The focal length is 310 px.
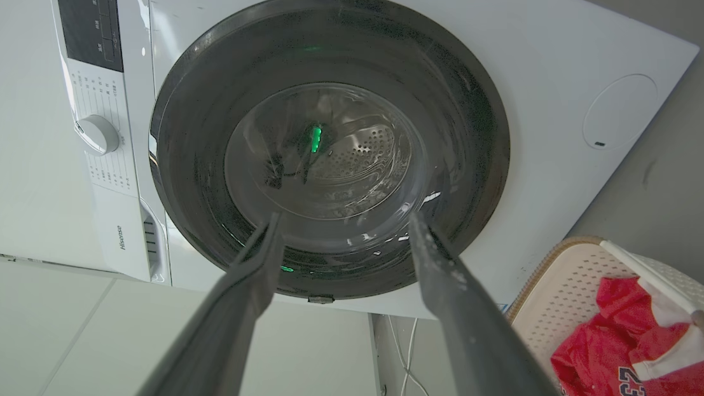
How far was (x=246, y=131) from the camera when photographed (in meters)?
0.429

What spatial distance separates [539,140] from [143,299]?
1.424m

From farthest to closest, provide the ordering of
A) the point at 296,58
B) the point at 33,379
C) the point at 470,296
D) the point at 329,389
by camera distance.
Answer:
1. the point at 329,389
2. the point at 33,379
3. the point at 296,58
4. the point at 470,296

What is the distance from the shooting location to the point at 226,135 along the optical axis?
412mm

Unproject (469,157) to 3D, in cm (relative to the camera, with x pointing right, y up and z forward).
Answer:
(16.0, 5.7, 43.7)

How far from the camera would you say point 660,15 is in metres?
0.400

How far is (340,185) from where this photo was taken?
52.7 centimetres

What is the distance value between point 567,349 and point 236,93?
24.41 inches

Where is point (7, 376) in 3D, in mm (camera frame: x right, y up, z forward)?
(-1053, -549, 846)

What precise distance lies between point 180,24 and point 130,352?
1.175 m

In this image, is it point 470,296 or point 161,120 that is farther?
point 161,120

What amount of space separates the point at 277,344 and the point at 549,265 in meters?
1.187

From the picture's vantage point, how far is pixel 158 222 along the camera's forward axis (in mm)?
509

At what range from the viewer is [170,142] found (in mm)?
387

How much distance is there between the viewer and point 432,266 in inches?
3.48

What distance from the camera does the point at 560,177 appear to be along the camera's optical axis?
20.63 inches
